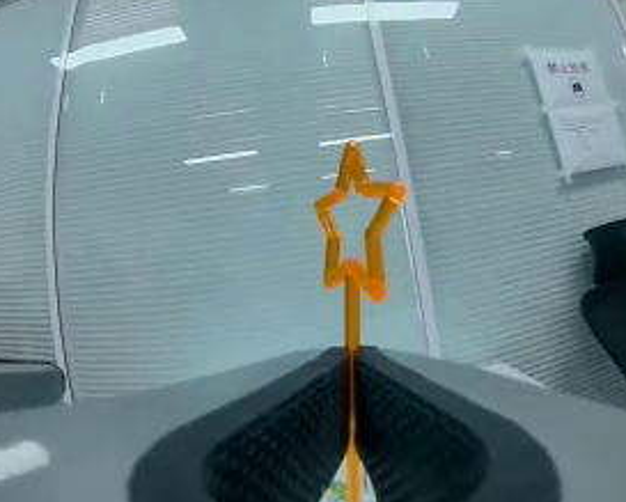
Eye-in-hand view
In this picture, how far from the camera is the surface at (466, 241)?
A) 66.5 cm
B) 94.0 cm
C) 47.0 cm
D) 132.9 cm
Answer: B) 94.0 cm
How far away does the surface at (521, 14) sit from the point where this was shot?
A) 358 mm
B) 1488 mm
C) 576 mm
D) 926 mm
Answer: D) 926 mm
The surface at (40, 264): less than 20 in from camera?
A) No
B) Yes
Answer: A) No
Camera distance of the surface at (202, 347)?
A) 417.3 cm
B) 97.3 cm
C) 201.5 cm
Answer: B) 97.3 cm
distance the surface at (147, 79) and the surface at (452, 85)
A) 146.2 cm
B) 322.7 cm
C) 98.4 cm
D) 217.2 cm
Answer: C) 98.4 cm
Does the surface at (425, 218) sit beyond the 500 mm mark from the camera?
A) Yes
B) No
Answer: A) Yes
